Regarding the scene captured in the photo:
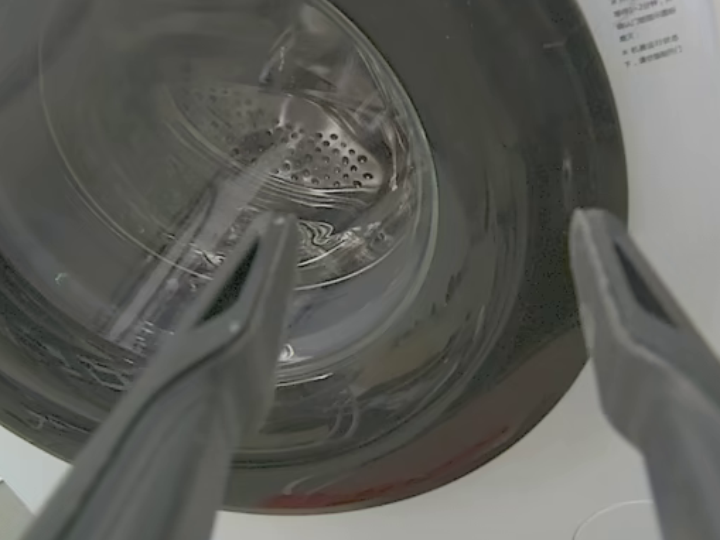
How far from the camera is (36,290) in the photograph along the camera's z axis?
0.508 metres

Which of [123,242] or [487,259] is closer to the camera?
[487,259]

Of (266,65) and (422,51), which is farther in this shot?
(266,65)

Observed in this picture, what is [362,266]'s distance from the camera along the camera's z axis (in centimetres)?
49.5

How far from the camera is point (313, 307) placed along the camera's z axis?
0.518 metres

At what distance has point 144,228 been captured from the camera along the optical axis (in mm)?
522

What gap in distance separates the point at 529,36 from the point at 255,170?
235 millimetres

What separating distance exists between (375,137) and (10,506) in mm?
1008

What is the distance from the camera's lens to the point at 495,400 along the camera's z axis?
43.9cm

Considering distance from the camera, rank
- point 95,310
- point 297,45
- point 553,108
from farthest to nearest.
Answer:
point 95,310 → point 297,45 → point 553,108

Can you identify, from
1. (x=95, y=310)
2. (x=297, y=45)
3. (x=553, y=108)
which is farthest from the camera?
(x=95, y=310)

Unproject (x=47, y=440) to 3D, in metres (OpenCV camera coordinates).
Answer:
(-0.227, 0.122, 0.545)

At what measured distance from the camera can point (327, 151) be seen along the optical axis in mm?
464

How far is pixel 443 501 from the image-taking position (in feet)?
1.902

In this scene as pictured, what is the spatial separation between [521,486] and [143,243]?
342 millimetres

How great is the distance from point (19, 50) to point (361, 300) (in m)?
0.265

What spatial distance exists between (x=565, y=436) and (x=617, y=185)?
0.245 meters

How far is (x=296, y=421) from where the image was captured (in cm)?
51.0

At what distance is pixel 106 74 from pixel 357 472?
0.313 meters

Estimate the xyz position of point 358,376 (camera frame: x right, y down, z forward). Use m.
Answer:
(-0.001, 0.070, 0.481)

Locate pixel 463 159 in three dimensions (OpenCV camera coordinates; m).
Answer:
(0.055, -0.060, 0.368)

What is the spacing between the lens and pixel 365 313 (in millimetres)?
485

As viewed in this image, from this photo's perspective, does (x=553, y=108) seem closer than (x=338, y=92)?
Yes
